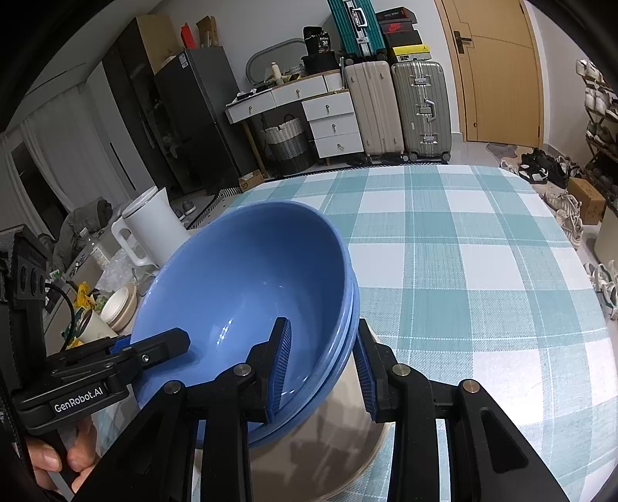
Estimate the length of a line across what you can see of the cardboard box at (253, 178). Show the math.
Physical span ~ 24.1 cm
Edges: (239, 186), (262, 174)
Span in the image = sqrt((262 - 239)**2 + (186 - 174)**2) = 26 px
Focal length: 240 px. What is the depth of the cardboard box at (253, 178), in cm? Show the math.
Distance from the camera = focal length * physical span / span in the image = 240 * 24.1 / 26 = 222.5 cm
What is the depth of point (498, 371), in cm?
15.9
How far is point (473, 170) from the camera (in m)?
0.424
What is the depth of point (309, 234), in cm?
16.3
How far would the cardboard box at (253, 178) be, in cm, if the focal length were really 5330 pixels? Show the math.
Distance from the camera = focal length * physical span / span in the image = 5330 * 24.1 / 26 = 4940.5 cm
